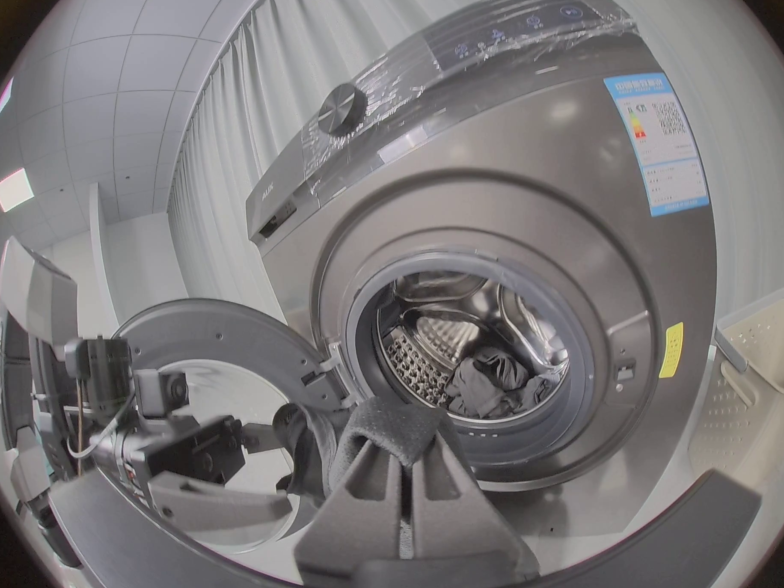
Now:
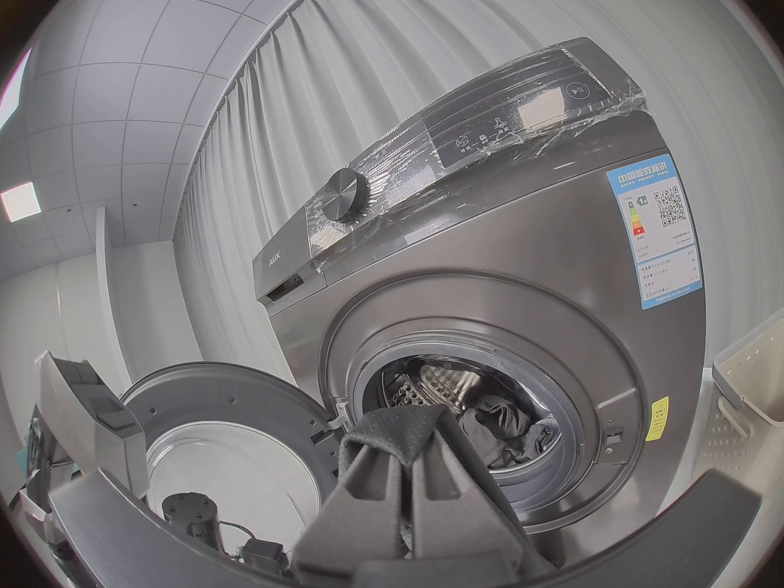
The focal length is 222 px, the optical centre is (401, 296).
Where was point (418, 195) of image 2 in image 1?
[417, 99]
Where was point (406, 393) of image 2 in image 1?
[401, 346]
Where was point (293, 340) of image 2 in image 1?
[285, 277]
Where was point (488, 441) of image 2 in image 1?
[486, 388]
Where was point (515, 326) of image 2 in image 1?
[520, 232]
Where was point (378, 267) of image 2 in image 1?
[374, 177]
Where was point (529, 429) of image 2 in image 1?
[527, 383]
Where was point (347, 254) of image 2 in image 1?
[342, 169]
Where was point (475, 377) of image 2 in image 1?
[473, 329]
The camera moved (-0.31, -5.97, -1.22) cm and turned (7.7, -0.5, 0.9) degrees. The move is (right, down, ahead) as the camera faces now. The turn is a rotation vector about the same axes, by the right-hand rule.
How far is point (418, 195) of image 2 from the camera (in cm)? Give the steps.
In image 1: (417, 99)
Lens distortion: too large to triangulate
Depth by eye ≈ 18.7 cm
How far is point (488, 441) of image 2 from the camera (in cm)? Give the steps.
In image 1: (486, 388)
Lens distortion: too large to triangulate
Depth by eye ≈ 35.5 cm
